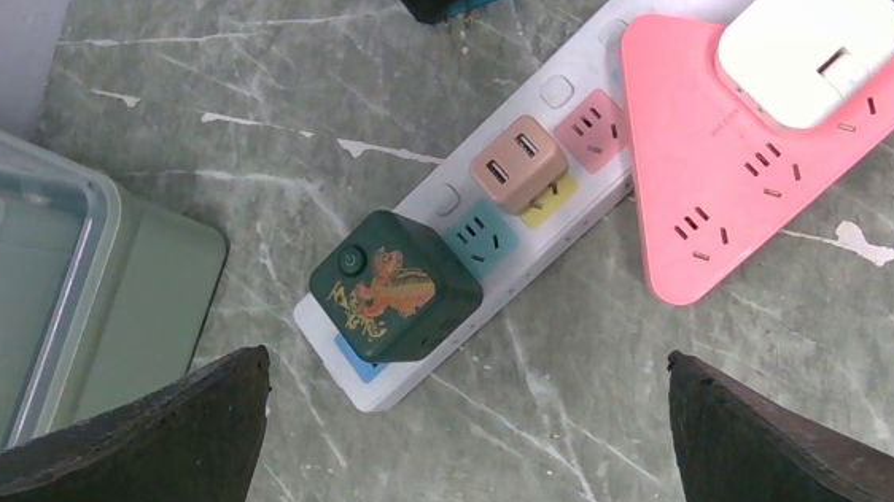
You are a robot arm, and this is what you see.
### Someone faces the lens and wants the grey-white adapter plug. Starting from the dark green cube located at (395,289), which way should they reach, their right or left?
(1) left
(2) right
(1)

### Which image half, right or left, should the arm drop a lid in so it is on the other side from the grey-white adapter plug?
(1) right
(2) left
(2)

### With y pointing up, when moving the mouse from the dark green cube located at (395,289) to the grey-white adapter plug, is the vertical offset negative or positive?
(1) negative
(2) positive
(2)

### If rows were numbered upward starting from the bottom edge, which of the grey-white adapter plug or the dark green cube located at (395,289) would be in a lower-numbered row?
(1) the grey-white adapter plug
(2) the dark green cube
(2)

